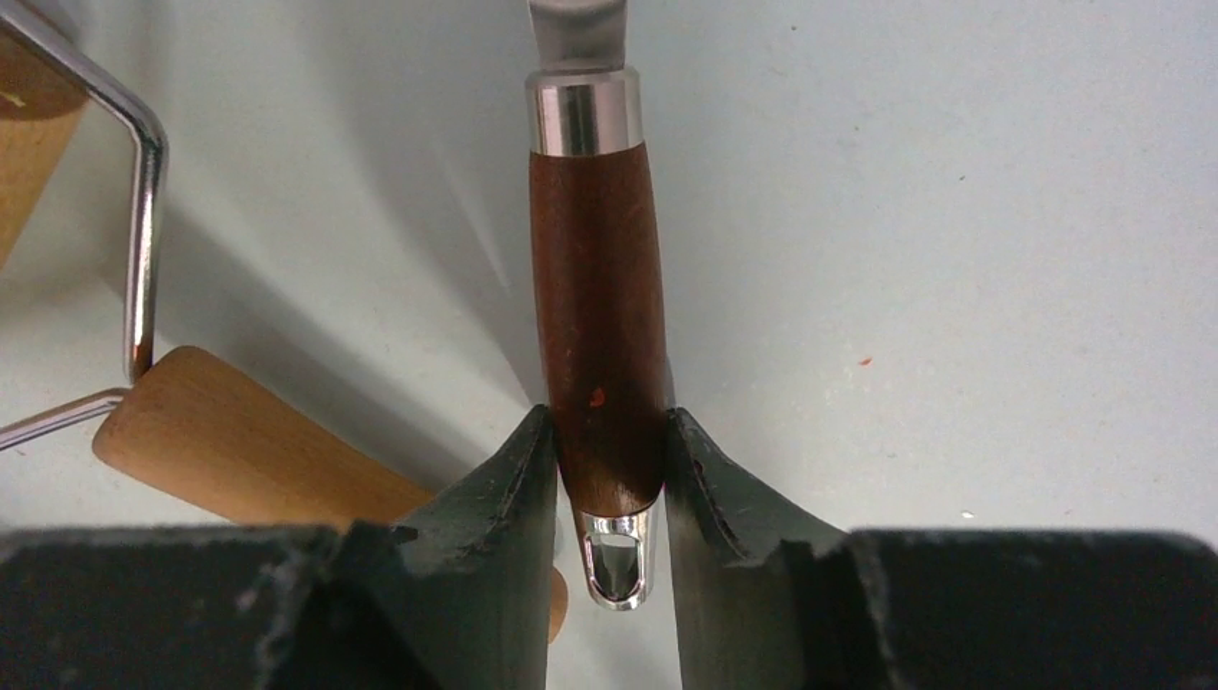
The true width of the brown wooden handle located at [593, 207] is 23 millimeters.
